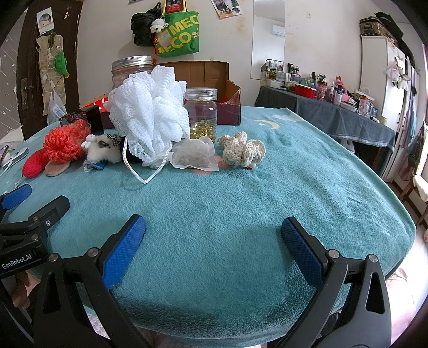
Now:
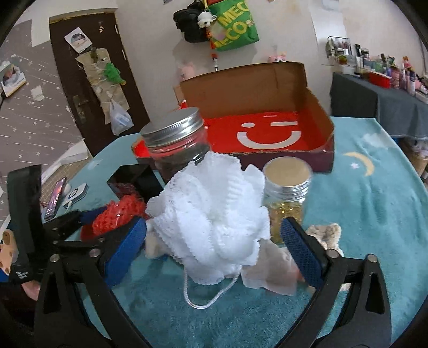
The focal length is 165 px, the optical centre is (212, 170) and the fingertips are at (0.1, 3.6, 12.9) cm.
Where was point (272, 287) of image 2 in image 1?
[197, 168]
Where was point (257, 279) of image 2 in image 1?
[183, 162]
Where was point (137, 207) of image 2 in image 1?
[85, 127]
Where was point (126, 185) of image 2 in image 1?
[78, 116]
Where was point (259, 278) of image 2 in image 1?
[184, 161]
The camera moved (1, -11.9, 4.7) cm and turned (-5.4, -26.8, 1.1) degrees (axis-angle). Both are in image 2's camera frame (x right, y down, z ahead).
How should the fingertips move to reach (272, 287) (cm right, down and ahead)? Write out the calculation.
Match in image 1: (197, 168)
Lens distortion: too large to triangulate
Estimated depth: about 11.1 cm
Right of the camera: about 5.3 cm
Down from the camera: about 10.2 cm
Offset = (right, down, depth) - fingertips = (5.3, 10.2, 11.1) - (0.1, 3.6, 12.9) = (5.2, 6.6, -1.8) cm
Between the fingers? no
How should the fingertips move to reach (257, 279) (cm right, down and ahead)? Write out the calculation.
Match in image 1: (183, 162)
Lens distortion: too large to triangulate
Estimated depth: about 11.8 cm
Right of the camera: about 3.9 cm
Down from the camera: about 9.5 cm
Offset = (right, down, depth) - fingertips = (3.9, 9.5, 11.8) - (0.1, 3.6, 12.9) = (3.8, 5.9, -1.1) cm
Between the fingers? no
